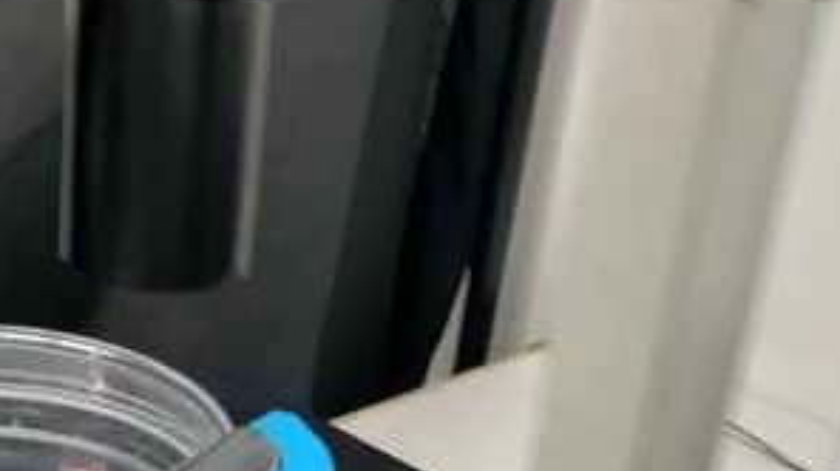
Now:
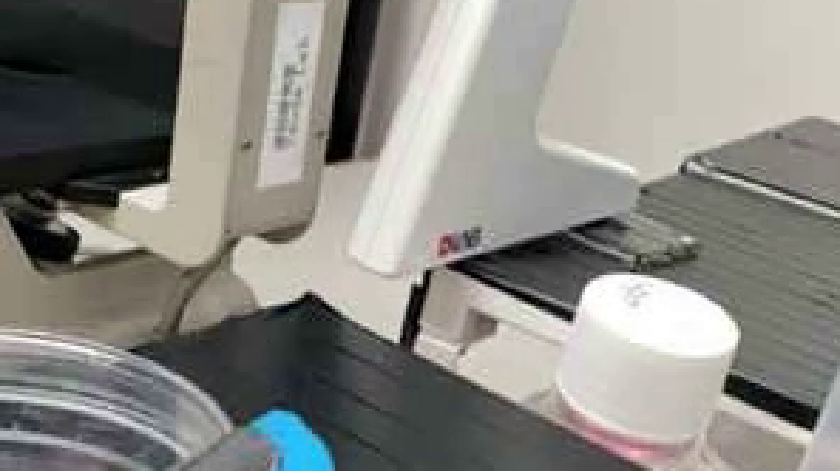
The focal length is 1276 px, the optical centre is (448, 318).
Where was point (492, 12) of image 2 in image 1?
out of view
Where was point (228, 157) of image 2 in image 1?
out of view
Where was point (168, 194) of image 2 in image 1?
out of view
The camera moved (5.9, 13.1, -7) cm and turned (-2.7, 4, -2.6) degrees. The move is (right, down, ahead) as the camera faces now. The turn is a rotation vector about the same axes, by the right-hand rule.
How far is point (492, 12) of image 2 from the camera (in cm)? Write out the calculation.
Same point in image 1: out of view, so can't triangulate
Depth by eye: about 34.6 cm
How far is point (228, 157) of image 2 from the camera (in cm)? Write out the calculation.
Same point in image 1: out of view, so can't triangulate
Depth by eye: about 33.7 cm
